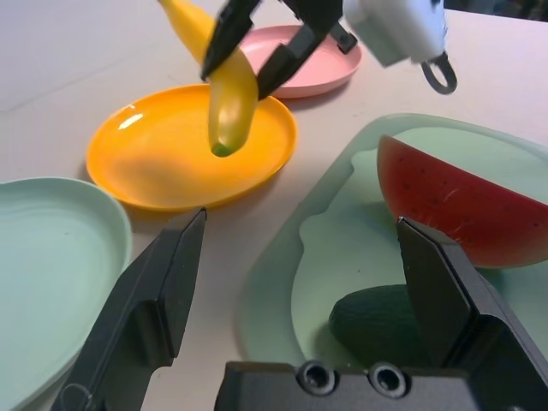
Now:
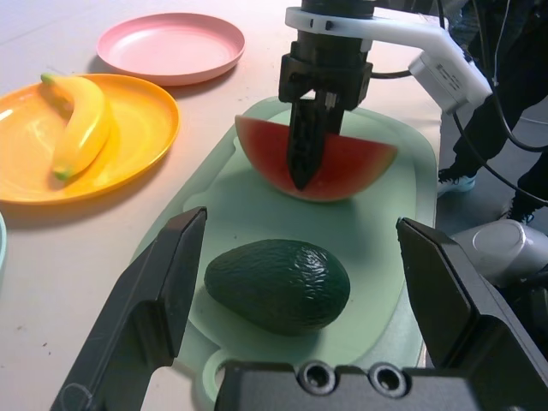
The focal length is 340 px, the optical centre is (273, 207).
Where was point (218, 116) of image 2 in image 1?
[335, 131]
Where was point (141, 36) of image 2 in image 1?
[256, 47]
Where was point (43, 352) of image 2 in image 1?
hidden
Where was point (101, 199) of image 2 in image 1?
[214, 211]
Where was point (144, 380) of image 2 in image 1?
on the gripper
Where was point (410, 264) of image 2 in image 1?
on the gripper
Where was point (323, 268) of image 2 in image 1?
hidden
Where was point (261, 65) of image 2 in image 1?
[379, 79]
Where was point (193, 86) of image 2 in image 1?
[307, 99]
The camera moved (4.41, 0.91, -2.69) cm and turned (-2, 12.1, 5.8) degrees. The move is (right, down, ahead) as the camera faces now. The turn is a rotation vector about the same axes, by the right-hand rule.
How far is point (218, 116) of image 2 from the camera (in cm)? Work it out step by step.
Match in image 1: (335, 131)
Lens distortion: small
With the camera's turn undone = (335, 131) rotated by (2, -12.1, -5.8) degrees = (254, 117)
Parallax in x = 254 - 218 = 36 px
Pixels from centre = 254 - 273 = -19 px
Depth = (focal length × move right - pixels from centre × move ahead) / parallax = (340 × 4.41 - (-19) × (-2.69)) / 36 = (1499.4 - 51.11) / 36 = 1448.29 / 36 = 40.2 cm
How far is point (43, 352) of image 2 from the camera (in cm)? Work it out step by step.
Match in image 1: hidden, so can't triangulate
Depth ≈ 22.2 cm
